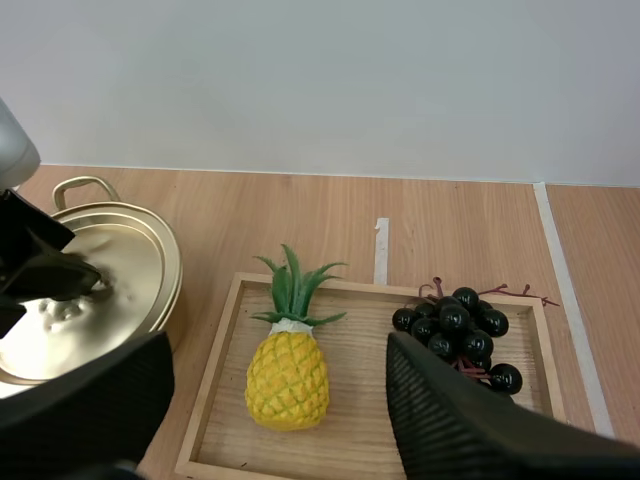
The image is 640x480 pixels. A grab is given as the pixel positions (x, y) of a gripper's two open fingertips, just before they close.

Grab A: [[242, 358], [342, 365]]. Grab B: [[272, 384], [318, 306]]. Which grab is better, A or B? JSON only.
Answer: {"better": "A", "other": "too_narrow"}

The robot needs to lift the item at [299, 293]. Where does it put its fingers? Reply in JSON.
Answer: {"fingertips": [[253, 335], [341, 350]]}

